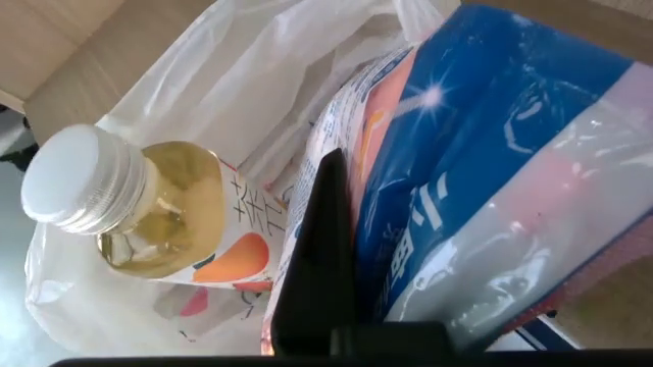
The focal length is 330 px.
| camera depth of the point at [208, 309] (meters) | 0.26 |
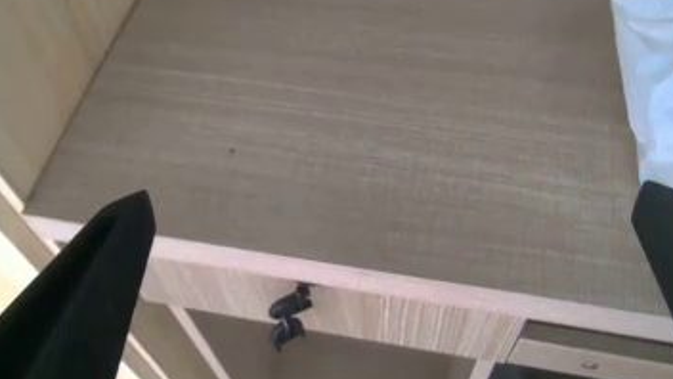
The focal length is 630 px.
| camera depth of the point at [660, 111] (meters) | 0.34 |
